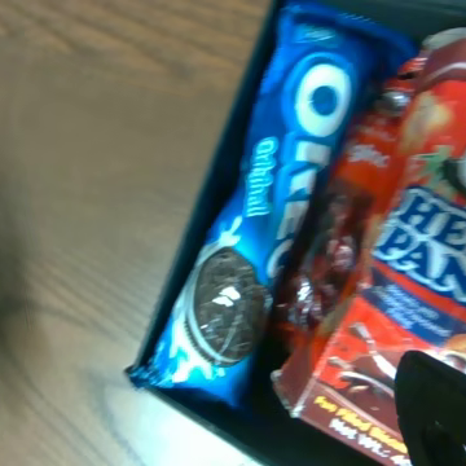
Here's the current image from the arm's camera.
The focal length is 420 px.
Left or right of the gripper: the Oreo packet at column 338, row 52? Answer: right
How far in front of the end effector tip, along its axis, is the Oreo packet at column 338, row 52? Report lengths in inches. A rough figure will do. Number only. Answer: 4
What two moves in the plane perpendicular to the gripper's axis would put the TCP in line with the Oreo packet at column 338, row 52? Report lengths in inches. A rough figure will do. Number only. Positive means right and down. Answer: 2, -3
